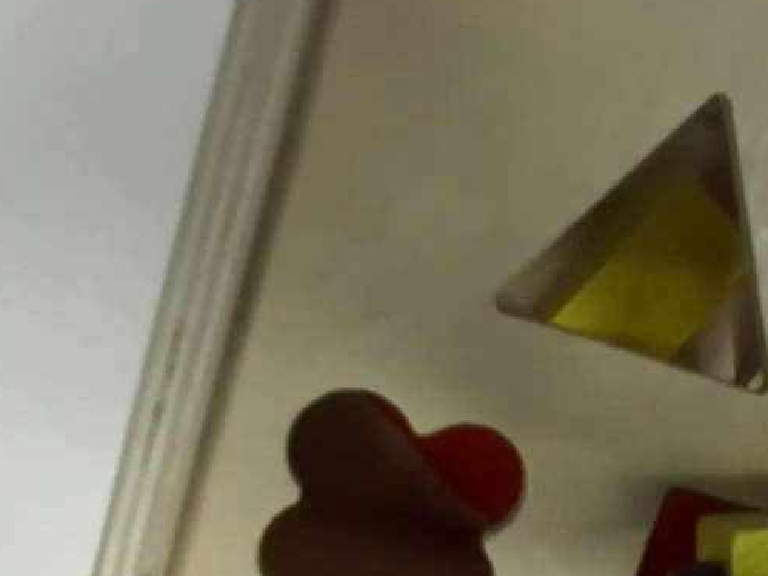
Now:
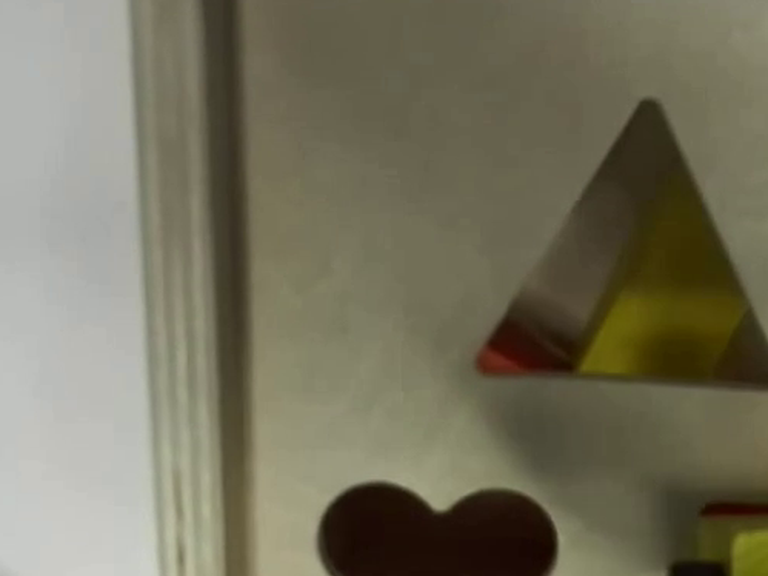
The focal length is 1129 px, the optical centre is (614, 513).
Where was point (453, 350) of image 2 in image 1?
[473, 283]
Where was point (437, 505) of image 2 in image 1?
[419, 428]
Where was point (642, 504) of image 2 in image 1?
[616, 473]
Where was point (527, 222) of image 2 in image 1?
[580, 176]
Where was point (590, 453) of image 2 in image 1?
[578, 413]
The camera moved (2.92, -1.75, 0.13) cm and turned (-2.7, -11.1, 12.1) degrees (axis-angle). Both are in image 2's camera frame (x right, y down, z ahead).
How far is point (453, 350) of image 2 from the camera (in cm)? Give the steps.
In image 1: (473, 283)
Lens distortion: small
With the camera's turn undone = (473, 283) rotated by (2.7, 11.1, -12.1) degrees = (640, 242)
Shift in x = 640 − 453 = 187 px
Pixels from centre = 640 − 614 = 26 px
Depth = (focal length × move right − pixels from centre × move ahead) / shift = (1129 × 2.92 − 26 × 0.13) / 187 = (3296.68 − 3.38) / 187 = 3293.3 / 187 = 17.6 cm
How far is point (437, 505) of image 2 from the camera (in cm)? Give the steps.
In image 1: (419, 428)
Lens distortion: small
With the camera's turn undone = (419, 428) rotated by (2.7, 11.1, -12.1) degrees = (619, 396)
Shift in x = 619 − 437 = 182 px
Pixels from centre = 619 − 614 = 5 px
Depth = (focal length × move right − pixels from centre × move ahead) / shift = (1129 × 2.92 − 5 × 0.13) / 182 = (3296.68 − 0.65) / 182 = 3296.03 / 182 = 18.1 cm
